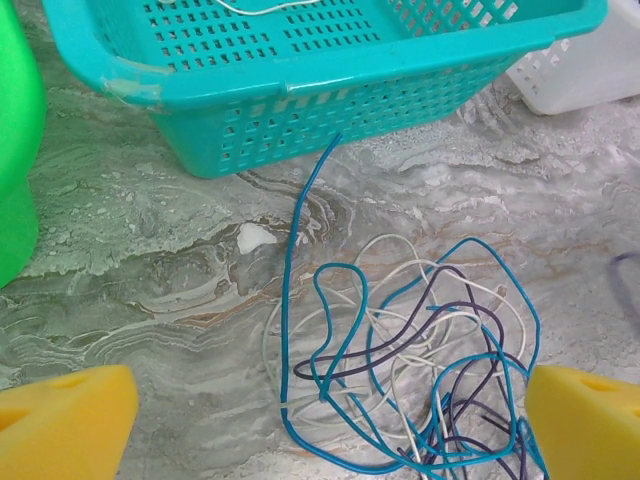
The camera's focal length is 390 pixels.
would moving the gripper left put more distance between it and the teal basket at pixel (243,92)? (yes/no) no
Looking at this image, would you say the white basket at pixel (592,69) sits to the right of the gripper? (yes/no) yes
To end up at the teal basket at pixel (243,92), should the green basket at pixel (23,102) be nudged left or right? right
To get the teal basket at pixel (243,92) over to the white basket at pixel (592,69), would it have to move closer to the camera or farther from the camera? farther
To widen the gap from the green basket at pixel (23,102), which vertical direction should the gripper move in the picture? down
